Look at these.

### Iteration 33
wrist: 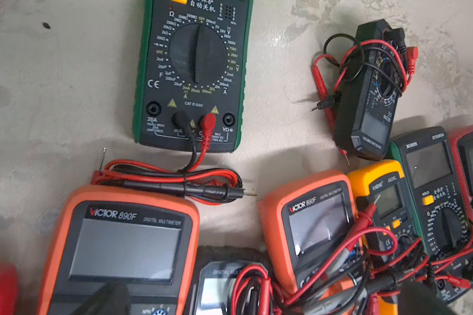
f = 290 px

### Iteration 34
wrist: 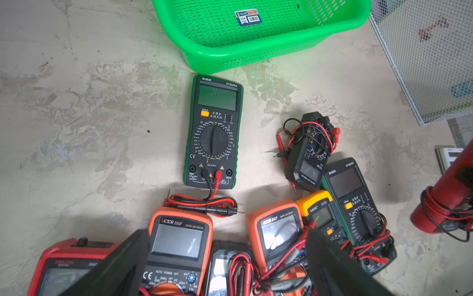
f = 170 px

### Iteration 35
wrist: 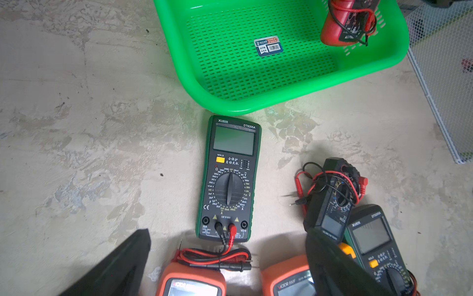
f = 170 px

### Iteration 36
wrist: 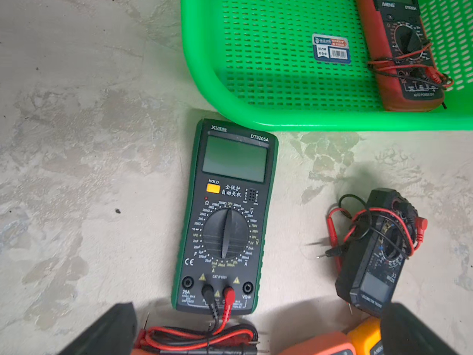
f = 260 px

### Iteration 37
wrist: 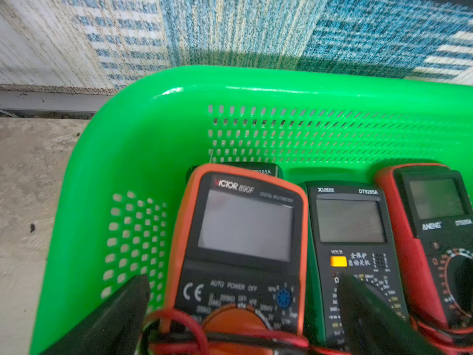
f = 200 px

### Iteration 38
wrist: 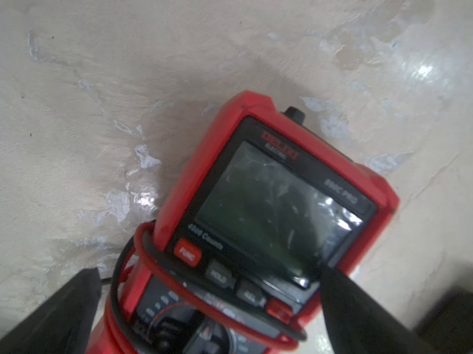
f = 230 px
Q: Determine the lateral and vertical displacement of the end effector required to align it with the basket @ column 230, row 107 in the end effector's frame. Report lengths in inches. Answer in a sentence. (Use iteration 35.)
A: To line the gripper up with the basket @ column 230, row 107, it should move 0.0 inches to the left and 1.5 inches up.
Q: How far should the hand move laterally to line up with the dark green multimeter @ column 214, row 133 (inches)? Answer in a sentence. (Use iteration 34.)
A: Relative to the jaws, the side-to-side position of the dark green multimeter @ column 214, row 133 is 1.0 inches to the left.
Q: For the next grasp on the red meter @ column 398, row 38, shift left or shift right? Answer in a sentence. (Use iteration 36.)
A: The lateral correction needed for the red meter @ column 398, row 38 is to the right.
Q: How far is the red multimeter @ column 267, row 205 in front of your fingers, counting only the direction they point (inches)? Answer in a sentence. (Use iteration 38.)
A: Depth-wise, along the approach, the red multimeter @ column 267, row 205 lies in front of the fingers by 0.4 inches.
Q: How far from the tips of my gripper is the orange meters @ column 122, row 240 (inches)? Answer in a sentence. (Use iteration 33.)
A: The distance separating the orange meters @ column 122, row 240 from the fingertips is 4.4 inches.
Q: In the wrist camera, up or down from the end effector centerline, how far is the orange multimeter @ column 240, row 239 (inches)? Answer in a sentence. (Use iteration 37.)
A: According to the wrist camera, the orange multimeter @ column 240, row 239 sits relative to the claw's center line at 0.4 inches up.
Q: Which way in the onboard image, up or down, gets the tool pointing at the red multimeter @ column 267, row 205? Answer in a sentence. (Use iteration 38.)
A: Going by the hand-eye camera, the hand must shift toward the red multimeter @ column 267, row 205 up.
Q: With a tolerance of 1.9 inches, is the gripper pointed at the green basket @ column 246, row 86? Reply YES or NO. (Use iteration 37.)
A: NO
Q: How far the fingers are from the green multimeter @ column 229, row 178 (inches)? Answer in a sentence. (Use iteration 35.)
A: The straight-line distance between the gripper tips and the green multimeter @ column 229, row 178 is 5.7 inches.
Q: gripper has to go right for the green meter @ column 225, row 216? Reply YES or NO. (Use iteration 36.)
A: NO
